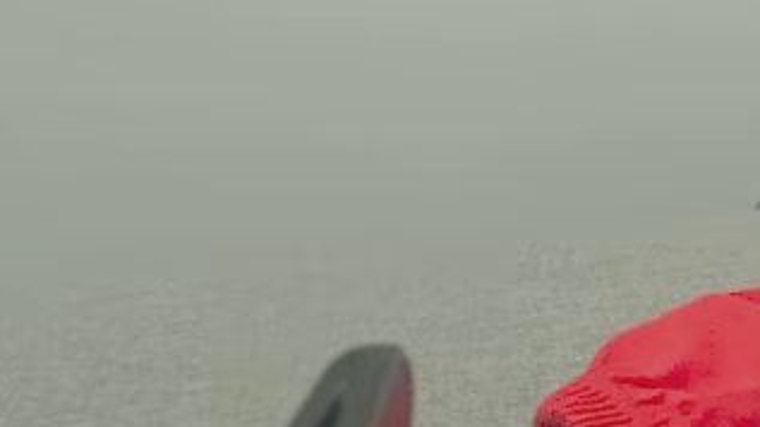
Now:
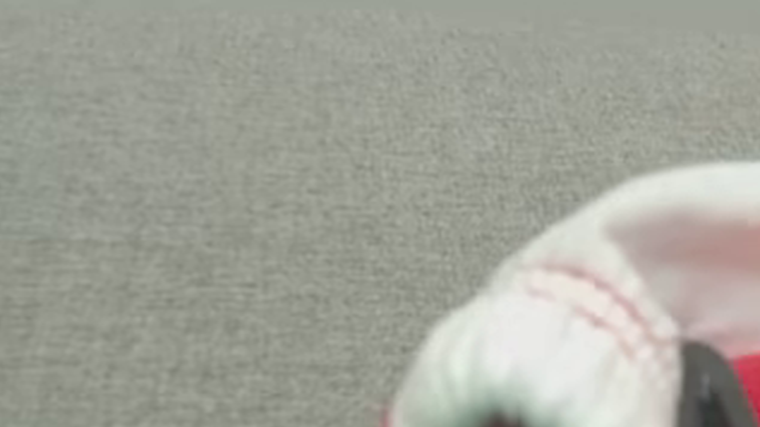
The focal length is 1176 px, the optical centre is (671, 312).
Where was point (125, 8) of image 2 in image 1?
[219, 274]
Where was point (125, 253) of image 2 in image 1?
[221, 393]
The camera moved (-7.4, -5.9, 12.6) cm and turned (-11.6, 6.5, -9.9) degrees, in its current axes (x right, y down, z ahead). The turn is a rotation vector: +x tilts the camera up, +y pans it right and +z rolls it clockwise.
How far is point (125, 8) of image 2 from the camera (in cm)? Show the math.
Same point in image 1: (219, 274)
Lens distortion: small
With the camera's turn undone = (219, 274) rotated by (11.6, -6.5, 9.9) degrees = (75, -75)
Parallax in y = -75 - 8 = -83 px
Pixels from centre = -75 - 312 = -387 px
Depth = (focal length × move down - pixels from centre × move ahead) / parallax = (1176 × (-5.9) - (-387) × 12.6) / (-83) = (-6938.4 - (-4876.2)) / (-83) = -2062.2 / (-83) = 24.8 cm
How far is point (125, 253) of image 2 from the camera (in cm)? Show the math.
Same point in image 1: (221, 393)
Lens distortion: small
With the camera's turn undone = (221, 393) rotated by (11.6, -6.5, 9.9) degrees = (67, 56)
Parallax in y = 56 - 253 = -197 px
Pixels from centre = 56 - 312 = -256 px
Depth = (focal length × move down - pixels from centre × move ahead) / parallax = (1176 × (-5.9) - (-256) × 12.6) / (-197) = (-6938.4 - (-3225.6)) / (-197) = -3712.8 / (-197) = 18.8 cm
